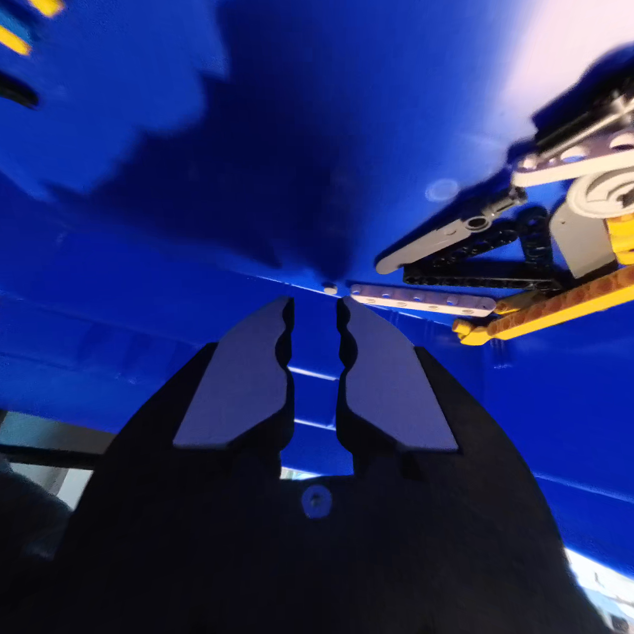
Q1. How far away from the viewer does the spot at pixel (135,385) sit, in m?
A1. Approx. 0.137 m.

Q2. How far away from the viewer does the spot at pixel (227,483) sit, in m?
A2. Approx. 0.052 m.

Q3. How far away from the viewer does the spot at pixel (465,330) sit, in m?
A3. Approx. 0.153 m.

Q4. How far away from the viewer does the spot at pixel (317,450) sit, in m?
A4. Approx. 0.140 m.

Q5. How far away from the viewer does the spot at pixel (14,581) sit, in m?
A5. Approx. 0.160 m.

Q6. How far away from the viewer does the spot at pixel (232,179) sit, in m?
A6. Approx. 0.095 m.

